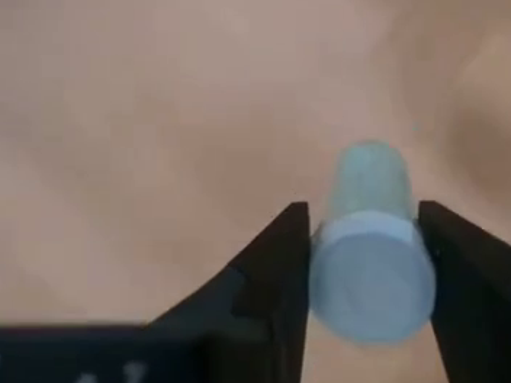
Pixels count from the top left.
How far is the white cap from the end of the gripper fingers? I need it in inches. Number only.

0.9

